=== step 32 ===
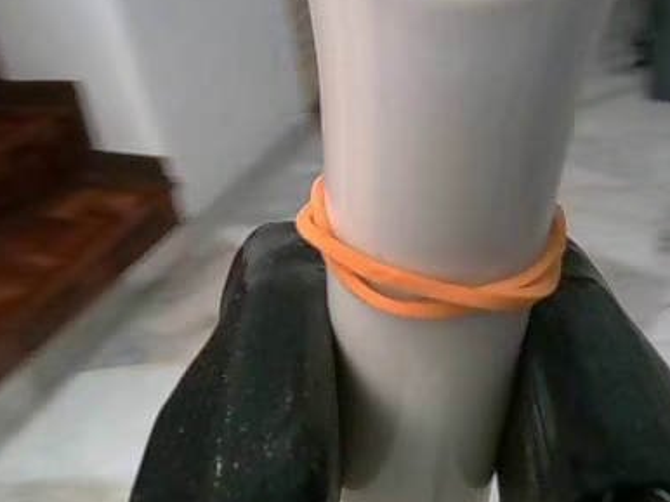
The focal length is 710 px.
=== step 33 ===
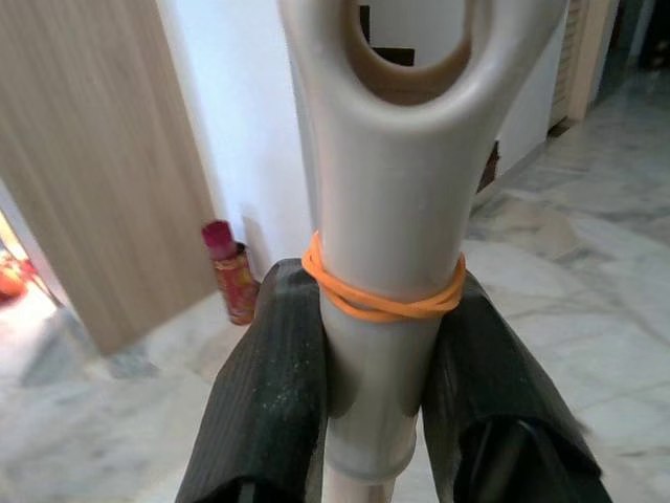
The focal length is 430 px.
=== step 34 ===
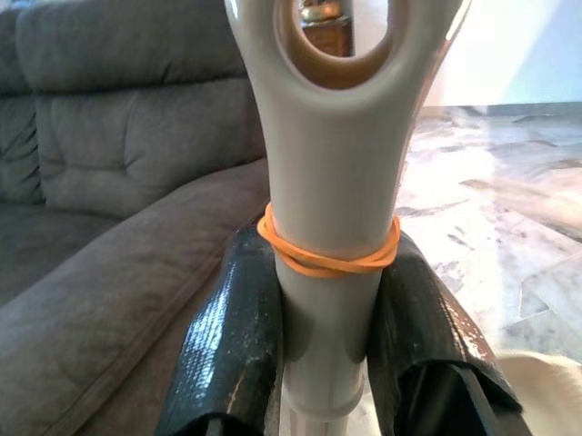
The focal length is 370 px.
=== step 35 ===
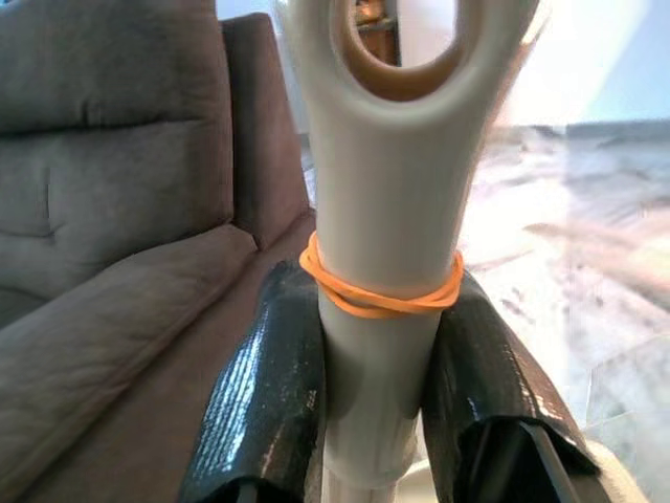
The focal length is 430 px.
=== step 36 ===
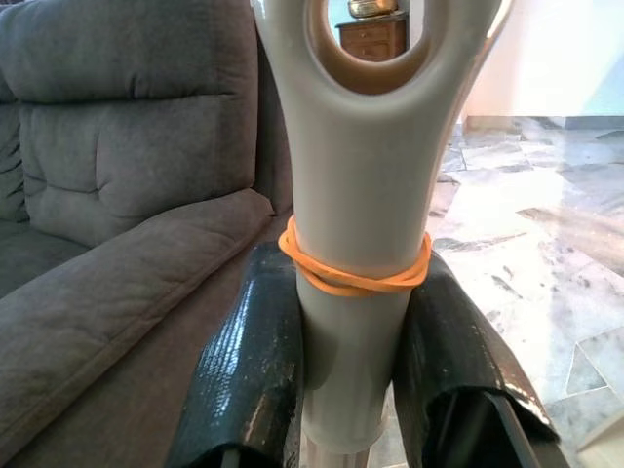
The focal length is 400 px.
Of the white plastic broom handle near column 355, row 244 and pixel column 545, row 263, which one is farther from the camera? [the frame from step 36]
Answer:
Pixel column 545, row 263.
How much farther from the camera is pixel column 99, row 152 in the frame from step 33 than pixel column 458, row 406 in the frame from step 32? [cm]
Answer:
93.1 centimeters.
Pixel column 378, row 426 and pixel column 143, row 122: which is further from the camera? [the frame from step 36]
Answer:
Pixel column 143, row 122.
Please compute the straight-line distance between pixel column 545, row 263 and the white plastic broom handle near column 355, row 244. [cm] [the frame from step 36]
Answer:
140.6 centimeters.
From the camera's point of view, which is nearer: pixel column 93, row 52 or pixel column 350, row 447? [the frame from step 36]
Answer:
Pixel column 350, row 447.
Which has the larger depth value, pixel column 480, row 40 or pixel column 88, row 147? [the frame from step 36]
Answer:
Pixel column 88, row 147.
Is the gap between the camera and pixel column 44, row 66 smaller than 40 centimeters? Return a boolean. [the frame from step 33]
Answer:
False
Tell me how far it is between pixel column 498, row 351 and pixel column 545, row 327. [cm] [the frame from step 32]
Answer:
0.9 centimeters.
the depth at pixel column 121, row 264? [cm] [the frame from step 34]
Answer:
52.3 centimeters.
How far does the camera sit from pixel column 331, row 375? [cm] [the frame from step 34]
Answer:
8.2 centimeters.
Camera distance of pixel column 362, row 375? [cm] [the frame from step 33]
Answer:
7.0 centimeters.
